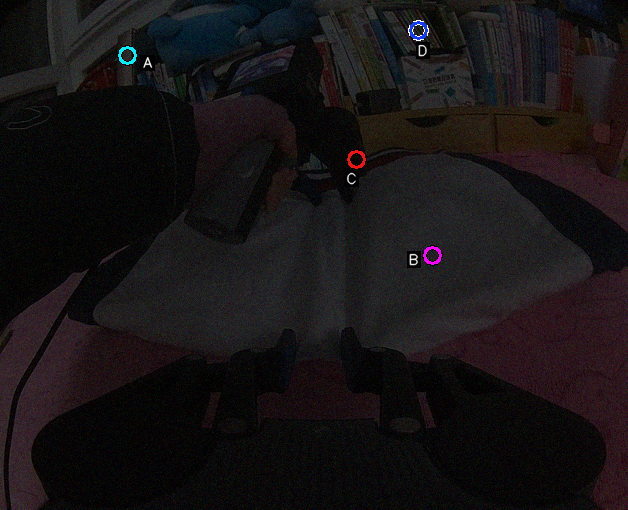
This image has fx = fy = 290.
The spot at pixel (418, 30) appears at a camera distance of 37 centimeters.
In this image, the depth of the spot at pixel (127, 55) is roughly 33 centimeters.
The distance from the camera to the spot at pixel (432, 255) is 19 centimeters.
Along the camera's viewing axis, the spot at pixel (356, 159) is 26 centimeters out.
